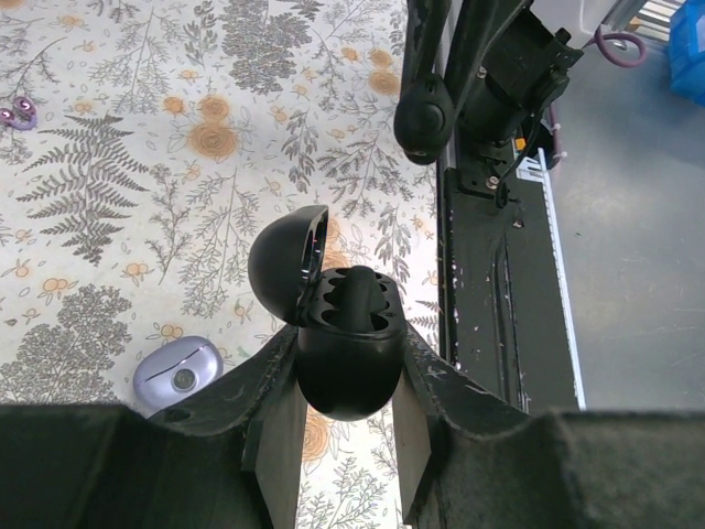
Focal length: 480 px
Checking: how far is the point at (194, 103) from my camera right now (inches)? No need to be exact. Say it as you would aloud.
nineteen inches
Range to the point at (152, 173) (inches)? No need to be exact. Say it as you would aloud.
seventeen inches
The point at (58, 315) or the point at (523, 68), farther from camera?
the point at (523, 68)
Depth estimate for the point at (303, 184), please. (in inches) No need to be exact. Say it as you would aloud.
eighteen inches
